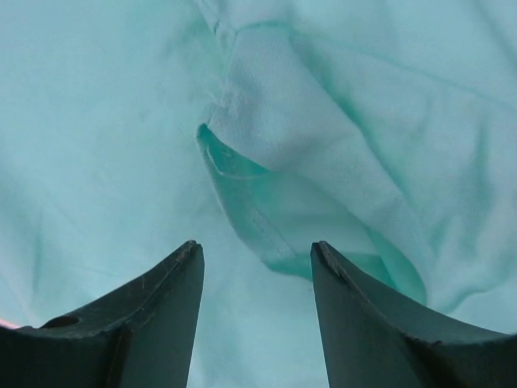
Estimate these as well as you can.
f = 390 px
(1) Is the separation between the teal fabric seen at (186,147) and the tool tip below 9.7 cm?
Solution: Yes
